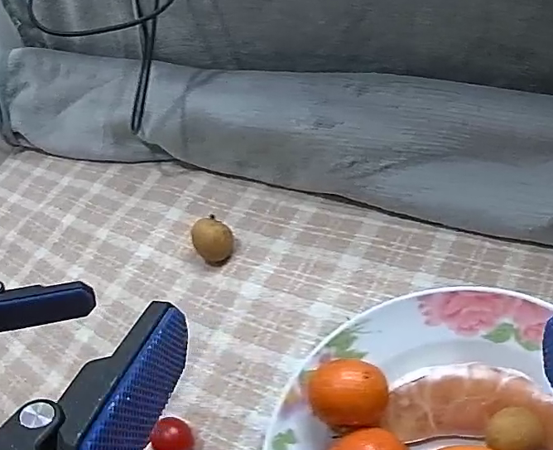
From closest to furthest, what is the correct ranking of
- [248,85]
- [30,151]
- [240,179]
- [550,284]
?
[550,284], [248,85], [240,179], [30,151]

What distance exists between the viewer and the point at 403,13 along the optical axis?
281 millimetres

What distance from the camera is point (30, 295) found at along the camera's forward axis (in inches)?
8.37

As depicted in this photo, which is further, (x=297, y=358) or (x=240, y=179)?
(x=240, y=179)

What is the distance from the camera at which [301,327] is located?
0.301 metres

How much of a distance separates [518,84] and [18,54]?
478mm

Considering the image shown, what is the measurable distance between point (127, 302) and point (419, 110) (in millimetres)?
234

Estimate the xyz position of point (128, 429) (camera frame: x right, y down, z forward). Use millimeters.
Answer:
(-29, 39, 90)

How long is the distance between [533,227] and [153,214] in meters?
0.275

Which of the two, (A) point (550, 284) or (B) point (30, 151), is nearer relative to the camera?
(A) point (550, 284)

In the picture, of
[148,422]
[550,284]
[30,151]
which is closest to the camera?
[148,422]

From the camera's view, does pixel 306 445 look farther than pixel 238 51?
No

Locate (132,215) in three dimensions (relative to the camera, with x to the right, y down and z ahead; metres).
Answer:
(-0.116, -0.006, 0.399)

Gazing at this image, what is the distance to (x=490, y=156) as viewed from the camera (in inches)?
11.29

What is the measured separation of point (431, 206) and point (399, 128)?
5.4 centimetres

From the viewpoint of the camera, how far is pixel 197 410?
28.1 cm

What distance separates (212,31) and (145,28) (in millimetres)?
75

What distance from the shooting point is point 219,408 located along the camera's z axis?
27.9 cm

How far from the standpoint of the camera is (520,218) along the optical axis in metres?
0.281

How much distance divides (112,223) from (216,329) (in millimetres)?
143

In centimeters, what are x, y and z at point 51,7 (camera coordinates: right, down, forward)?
(-23.1, -20.4, 43.9)

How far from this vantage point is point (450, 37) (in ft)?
0.908

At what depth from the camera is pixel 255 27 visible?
0.347 meters
